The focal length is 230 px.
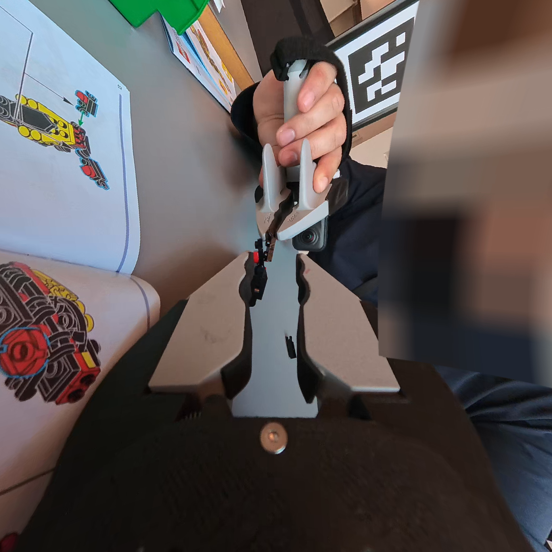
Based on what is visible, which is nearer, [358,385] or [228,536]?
[228,536]

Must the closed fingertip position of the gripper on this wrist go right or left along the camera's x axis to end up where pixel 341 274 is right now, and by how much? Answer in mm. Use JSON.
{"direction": "right", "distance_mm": 117}

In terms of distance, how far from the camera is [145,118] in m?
0.16

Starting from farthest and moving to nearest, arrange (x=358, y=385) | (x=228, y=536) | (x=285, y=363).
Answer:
(x=285, y=363), (x=358, y=385), (x=228, y=536)

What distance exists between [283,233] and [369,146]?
11.116 feet

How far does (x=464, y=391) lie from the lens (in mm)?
310

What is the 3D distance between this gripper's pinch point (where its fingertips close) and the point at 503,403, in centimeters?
35.8

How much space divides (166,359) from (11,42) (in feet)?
0.49

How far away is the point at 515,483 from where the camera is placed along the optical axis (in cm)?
24.8

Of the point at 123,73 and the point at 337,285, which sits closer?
the point at 337,285

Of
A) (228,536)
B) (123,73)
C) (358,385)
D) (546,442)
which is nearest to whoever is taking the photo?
(228,536)

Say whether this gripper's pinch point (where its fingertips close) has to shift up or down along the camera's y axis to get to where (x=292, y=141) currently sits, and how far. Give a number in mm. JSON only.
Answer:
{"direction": "up", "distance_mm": 96}

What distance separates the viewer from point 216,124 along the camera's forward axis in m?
0.27

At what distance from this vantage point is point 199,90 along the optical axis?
253mm

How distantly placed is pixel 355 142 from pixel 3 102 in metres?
4.55

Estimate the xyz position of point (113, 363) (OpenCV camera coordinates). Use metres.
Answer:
(-0.051, 0.027, 0.072)

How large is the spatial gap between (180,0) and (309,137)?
0.13m

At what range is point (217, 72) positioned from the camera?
31.8cm

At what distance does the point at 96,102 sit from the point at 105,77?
0.03m

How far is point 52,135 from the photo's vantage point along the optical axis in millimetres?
98

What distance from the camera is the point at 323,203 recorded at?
0.18 m

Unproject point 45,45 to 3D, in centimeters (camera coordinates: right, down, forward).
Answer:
(-11.1, -11.1, 11.1)

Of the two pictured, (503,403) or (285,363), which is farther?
(503,403)

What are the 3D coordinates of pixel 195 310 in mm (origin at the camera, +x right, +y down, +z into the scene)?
(-31, 13, 89)

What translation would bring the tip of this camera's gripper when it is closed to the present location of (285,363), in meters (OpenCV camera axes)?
(0.010, 0.098, 0.068)

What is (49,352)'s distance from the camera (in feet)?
0.20
